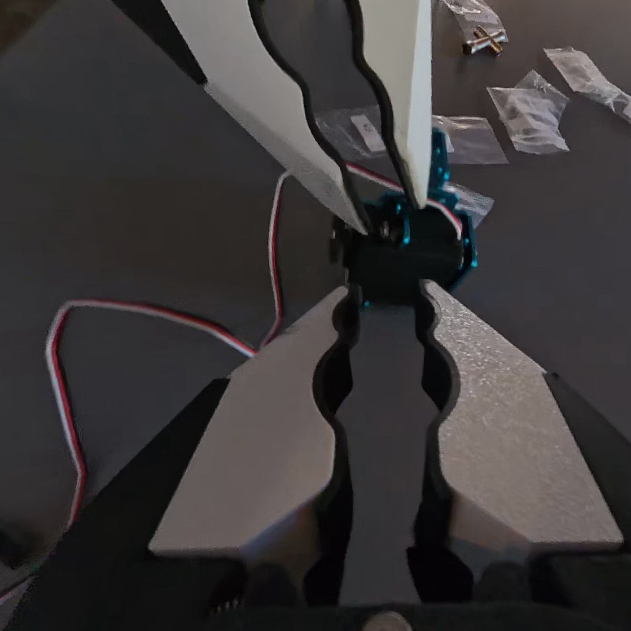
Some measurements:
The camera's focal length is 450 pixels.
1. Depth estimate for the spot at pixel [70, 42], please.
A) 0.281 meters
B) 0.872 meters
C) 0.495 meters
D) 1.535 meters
A
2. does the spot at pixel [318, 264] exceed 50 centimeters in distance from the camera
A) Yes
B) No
B
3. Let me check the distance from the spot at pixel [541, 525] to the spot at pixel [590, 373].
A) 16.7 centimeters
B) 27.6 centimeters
A
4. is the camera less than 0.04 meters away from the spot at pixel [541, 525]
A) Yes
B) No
B
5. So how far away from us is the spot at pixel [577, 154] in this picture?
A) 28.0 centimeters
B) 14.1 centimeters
A
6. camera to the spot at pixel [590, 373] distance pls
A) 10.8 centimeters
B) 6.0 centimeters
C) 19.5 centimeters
C
